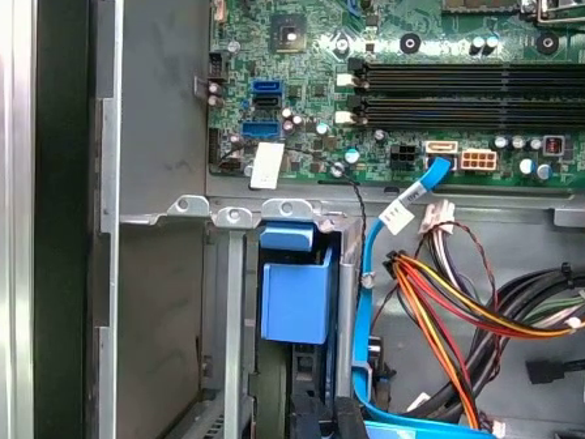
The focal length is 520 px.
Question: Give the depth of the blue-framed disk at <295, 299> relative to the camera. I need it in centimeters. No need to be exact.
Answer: 17

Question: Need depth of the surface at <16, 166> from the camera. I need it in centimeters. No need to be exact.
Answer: 36

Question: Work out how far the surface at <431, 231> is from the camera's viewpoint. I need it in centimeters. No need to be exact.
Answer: 30

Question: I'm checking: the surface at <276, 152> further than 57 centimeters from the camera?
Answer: no

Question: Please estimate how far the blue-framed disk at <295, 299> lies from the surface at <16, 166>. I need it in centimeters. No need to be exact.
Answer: 28

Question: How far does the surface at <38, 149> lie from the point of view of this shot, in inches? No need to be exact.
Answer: 7

